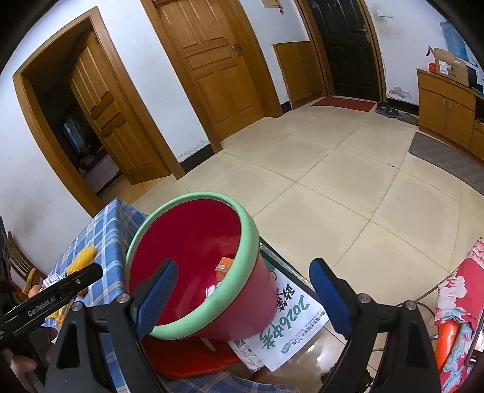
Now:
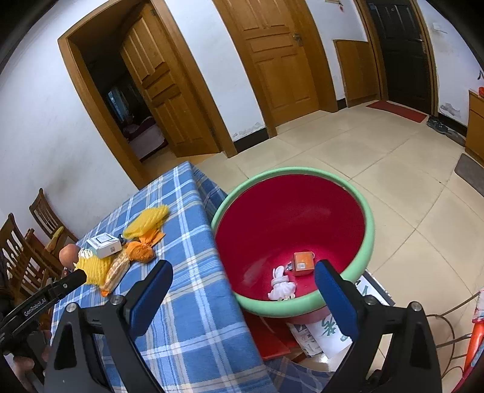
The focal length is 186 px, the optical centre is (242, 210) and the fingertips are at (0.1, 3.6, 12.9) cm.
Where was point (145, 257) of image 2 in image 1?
[81, 292]
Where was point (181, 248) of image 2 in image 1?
[100, 282]
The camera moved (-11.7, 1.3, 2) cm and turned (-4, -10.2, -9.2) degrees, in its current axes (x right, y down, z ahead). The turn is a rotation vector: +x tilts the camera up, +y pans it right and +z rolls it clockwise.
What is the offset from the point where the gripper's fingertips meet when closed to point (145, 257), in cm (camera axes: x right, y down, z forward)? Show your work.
Match in image 1: (81, 292)
Lens distortion: too large to triangulate
Depth by eye ~ 23.8 cm
Right of the camera ~ -14.2 cm
Down from the camera ~ 6.9 cm
Offset = (right, down, depth) - fingertips = (-14.2, 6.9, 23.8) - (0.1, 3.6, 12.9) = (-14.3, 3.3, 10.9) cm
Would the fingertips close on that exact spot? no
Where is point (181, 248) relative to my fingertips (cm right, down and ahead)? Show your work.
Match in image 1: (100, 282)
Lens distortion: too large to triangulate
Depth by eye ~ 24.6 cm
Right of the camera ~ -8.5 cm
Down from the camera ~ 5.3 cm
Offset = (right, down, depth) - fingertips = (-8.5, 5.3, 24.6) - (0.1, 3.6, 12.9) = (-8.6, 1.7, 11.7) cm
Would the fingertips close on that exact spot? no
